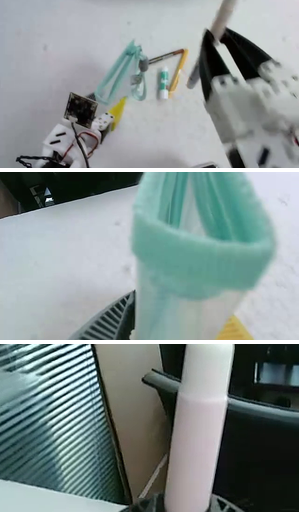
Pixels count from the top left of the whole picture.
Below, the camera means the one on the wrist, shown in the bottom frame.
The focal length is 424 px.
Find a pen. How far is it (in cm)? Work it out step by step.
Location: (195, 419)
Edges: (164, 493), (210, 498)
Size in the image = √((210 − 164)² + (498 − 493)²) = 46 px
True size ≈ 1.4 cm
Distance from the camera = focal length × true size / size in the image = 424 × 1.4 / 46 = 12.9 cm
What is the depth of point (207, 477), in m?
0.128
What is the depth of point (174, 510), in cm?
13.0
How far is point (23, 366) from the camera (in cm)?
108.0
